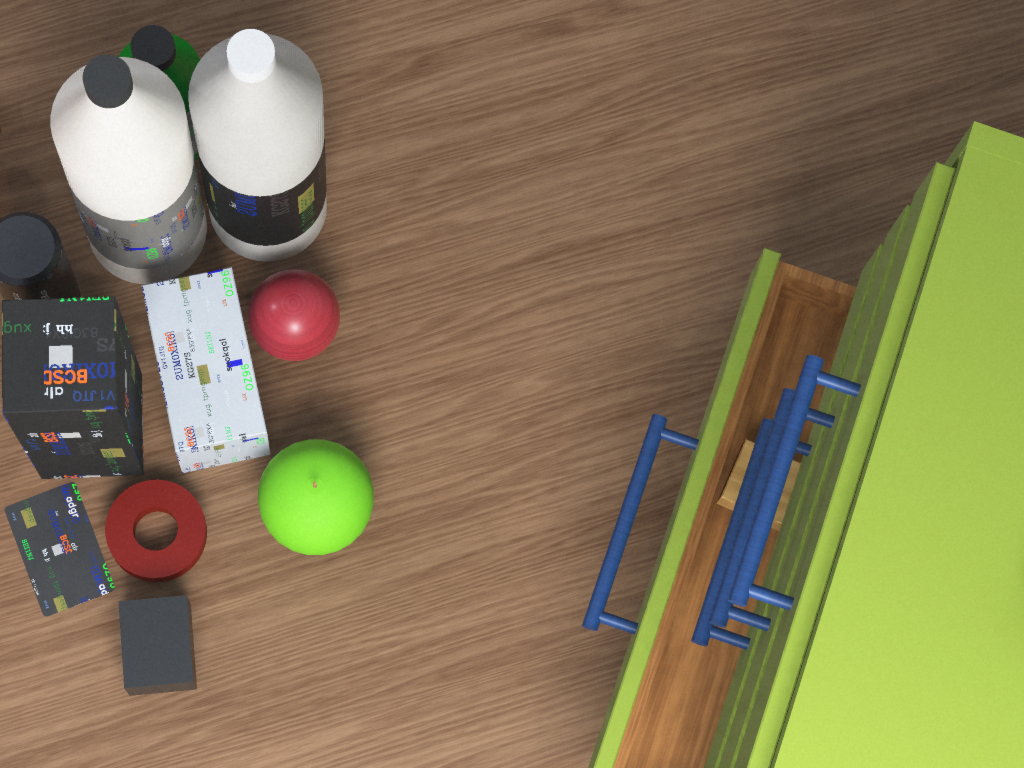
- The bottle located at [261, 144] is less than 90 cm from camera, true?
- No
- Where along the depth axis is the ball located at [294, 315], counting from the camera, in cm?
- 178 cm
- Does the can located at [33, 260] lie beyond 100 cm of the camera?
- Yes
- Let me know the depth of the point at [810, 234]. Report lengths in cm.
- 189 cm
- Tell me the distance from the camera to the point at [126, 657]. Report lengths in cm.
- 174 cm
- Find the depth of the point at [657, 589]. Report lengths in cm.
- 165 cm
